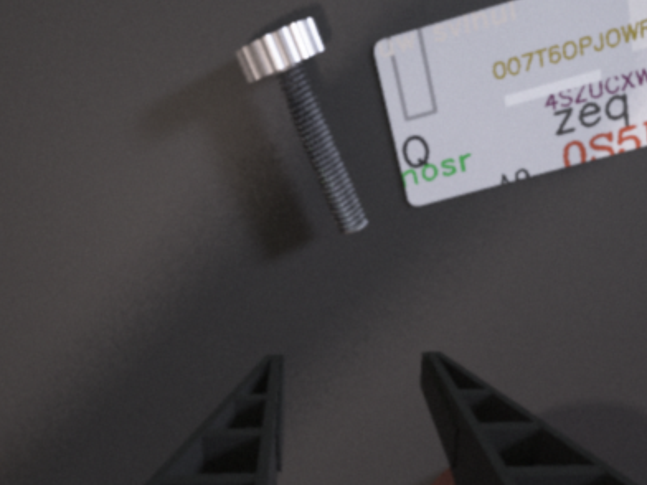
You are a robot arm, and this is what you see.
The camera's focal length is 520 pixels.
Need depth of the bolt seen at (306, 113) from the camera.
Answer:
Looks like 0.151 m.
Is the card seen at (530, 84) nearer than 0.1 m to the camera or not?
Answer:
No
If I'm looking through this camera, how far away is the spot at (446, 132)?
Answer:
The spot at (446, 132) sits about 0.168 m away.
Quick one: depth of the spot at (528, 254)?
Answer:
I'd say 0.183 m.
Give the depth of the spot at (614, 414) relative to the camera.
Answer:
I'd estimate 0.206 m.
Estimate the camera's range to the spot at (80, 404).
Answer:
I'd estimate 0.200 m.
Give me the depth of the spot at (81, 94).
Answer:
0.162 m or so.
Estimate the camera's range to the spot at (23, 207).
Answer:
The depth is 0.173 m.
